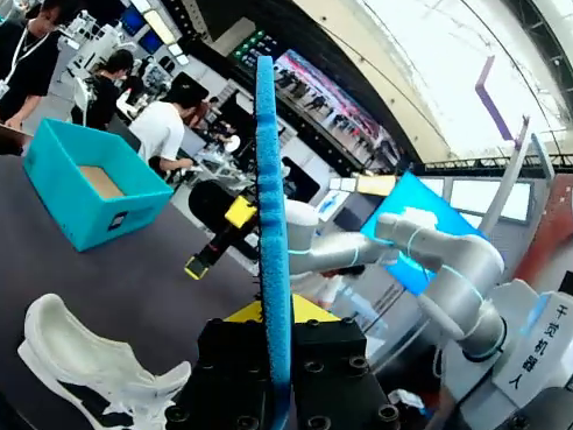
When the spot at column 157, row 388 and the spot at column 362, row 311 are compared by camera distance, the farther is the spot at column 362, row 311.
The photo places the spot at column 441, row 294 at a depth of thirty-six centimetres.
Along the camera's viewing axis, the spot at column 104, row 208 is thirty-seven centimetres out.
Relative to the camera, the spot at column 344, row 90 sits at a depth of six hundred thirty centimetres.
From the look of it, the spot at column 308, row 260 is fifty-six centimetres from the camera.
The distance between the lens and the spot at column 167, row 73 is six hundred fifteen centimetres.
